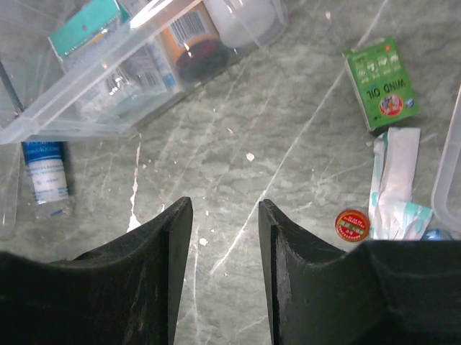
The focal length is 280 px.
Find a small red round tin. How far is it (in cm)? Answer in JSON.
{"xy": [353, 224], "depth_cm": 22.4}
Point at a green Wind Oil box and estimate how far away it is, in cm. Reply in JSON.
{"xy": [381, 80], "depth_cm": 19.8}
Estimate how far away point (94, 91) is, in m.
0.22
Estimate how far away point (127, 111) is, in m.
0.24
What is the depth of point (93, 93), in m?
0.22
